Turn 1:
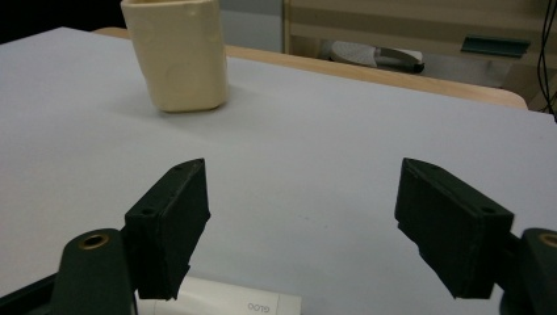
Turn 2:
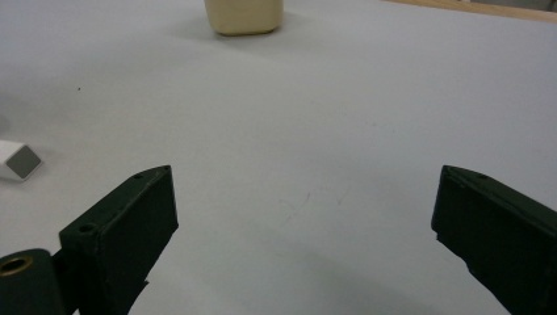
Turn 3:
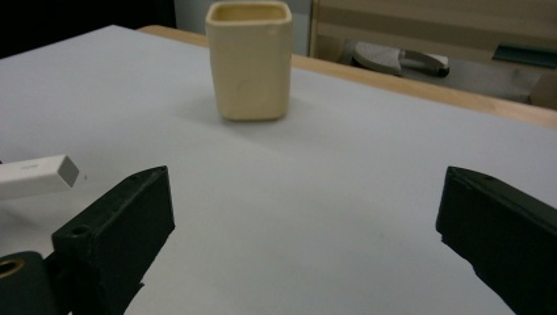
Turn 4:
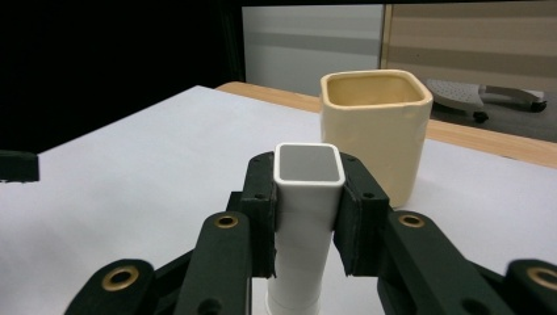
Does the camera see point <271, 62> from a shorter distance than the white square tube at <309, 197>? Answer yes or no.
no
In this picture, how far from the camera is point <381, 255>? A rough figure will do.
75 mm
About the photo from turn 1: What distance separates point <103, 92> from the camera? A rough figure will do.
355 mm
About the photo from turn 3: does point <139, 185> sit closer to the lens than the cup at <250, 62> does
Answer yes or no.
yes
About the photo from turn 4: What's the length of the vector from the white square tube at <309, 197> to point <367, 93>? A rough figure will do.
218 mm
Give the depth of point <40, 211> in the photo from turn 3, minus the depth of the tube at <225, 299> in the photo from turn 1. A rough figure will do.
91 mm
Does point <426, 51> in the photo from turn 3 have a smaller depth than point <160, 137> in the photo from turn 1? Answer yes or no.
no
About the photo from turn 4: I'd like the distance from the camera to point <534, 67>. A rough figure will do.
1061 mm
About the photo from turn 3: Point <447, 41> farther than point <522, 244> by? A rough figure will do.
1149 mm
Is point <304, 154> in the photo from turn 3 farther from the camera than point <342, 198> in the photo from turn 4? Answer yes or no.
yes
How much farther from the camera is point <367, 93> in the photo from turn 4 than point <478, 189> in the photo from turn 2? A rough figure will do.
201 mm
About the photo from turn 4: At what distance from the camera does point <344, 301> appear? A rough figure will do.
201 mm
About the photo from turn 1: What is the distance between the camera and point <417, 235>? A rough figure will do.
88 mm
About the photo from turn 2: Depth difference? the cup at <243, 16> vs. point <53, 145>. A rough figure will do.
78 mm
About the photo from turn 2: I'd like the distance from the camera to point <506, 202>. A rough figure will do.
68 mm
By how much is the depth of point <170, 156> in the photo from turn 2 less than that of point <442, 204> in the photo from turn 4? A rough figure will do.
69 mm
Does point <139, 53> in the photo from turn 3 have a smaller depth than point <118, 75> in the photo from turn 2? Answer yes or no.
no
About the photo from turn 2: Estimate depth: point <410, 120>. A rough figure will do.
209 mm
